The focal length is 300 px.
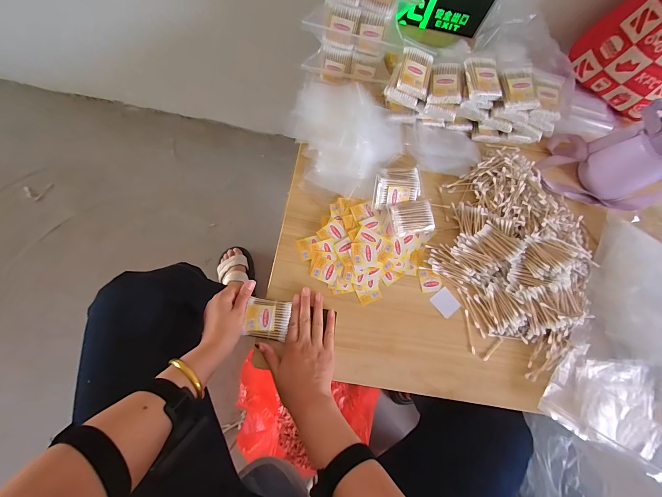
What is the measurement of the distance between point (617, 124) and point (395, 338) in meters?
0.71

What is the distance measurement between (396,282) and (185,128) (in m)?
1.02

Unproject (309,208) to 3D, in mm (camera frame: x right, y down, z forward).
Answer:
(-40, -74, 543)

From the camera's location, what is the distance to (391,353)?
478 mm

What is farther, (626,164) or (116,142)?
(116,142)

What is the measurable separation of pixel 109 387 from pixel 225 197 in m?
0.75

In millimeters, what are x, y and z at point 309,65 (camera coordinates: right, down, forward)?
(-42, -360, 583)

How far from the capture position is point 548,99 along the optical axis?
529 mm

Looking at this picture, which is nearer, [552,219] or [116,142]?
[552,219]

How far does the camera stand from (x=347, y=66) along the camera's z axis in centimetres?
57.8

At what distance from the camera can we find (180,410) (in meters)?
0.35

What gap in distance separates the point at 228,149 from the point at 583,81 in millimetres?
1045

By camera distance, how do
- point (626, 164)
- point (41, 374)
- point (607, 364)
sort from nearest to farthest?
point (607, 364) → point (626, 164) → point (41, 374)

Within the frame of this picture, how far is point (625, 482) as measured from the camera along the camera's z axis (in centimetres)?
108.6

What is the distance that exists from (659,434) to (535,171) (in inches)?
18.45

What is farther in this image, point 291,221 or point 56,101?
point 56,101

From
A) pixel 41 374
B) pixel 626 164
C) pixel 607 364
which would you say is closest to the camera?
pixel 607 364

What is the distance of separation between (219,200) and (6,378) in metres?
0.86

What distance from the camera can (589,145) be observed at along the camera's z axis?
598 mm

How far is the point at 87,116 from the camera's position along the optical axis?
1057 mm

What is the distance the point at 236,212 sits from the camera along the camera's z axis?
41.50 inches

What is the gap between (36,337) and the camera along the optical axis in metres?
0.98

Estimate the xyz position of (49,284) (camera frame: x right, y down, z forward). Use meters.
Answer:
(-0.928, 0.120, 0.976)
